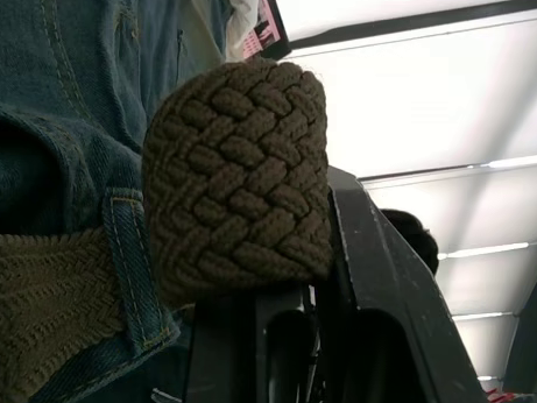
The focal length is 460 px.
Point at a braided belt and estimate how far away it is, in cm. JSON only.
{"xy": [239, 174], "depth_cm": 6.6}
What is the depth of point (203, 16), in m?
0.43
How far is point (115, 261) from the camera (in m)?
0.13
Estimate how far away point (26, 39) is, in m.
0.16
